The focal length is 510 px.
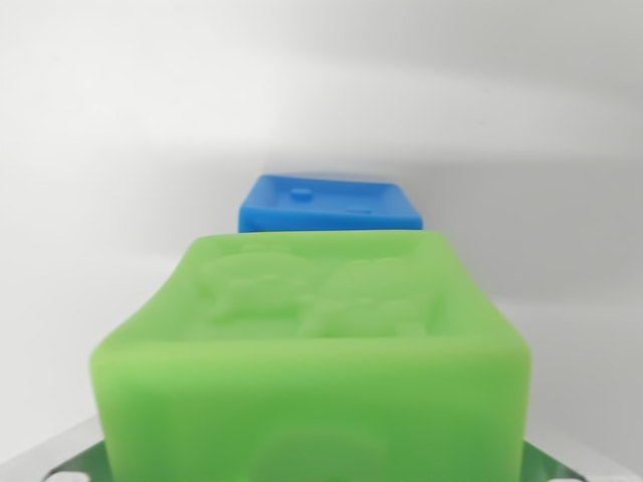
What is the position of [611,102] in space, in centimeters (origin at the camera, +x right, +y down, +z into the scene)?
(10.2, -5.0, 18.5)

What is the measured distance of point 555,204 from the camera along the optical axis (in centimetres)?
19.6

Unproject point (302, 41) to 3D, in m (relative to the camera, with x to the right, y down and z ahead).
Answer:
(-0.009, -0.071, 0.179)

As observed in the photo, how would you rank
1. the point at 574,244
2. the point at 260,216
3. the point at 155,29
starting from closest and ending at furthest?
the point at 260,216, the point at 155,29, the point at 574,244

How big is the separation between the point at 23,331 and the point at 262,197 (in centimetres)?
12.7

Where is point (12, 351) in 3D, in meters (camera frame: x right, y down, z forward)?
(-0.133, 0.046, 0.215)

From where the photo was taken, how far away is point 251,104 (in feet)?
0.609

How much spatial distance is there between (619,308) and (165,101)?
0.638 ft

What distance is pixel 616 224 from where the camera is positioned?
0.198 m

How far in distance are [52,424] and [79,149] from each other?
0.402 ft

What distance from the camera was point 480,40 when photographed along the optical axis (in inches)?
7.05

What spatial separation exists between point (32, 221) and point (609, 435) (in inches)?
10.10

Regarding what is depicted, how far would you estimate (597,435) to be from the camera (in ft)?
0.737

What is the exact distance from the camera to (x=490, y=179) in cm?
19.3

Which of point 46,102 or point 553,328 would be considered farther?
point 553,328

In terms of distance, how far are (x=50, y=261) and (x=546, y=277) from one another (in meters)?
0.197

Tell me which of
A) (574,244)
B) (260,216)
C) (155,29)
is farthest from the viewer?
(574,244)

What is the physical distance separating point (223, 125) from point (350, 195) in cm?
5.4

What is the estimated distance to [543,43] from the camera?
17.9 cm

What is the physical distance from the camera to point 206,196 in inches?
7.69

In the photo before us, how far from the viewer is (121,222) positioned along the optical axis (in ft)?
0.651

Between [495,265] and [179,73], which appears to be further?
[495,265]

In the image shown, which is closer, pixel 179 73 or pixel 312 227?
pixel 312 227
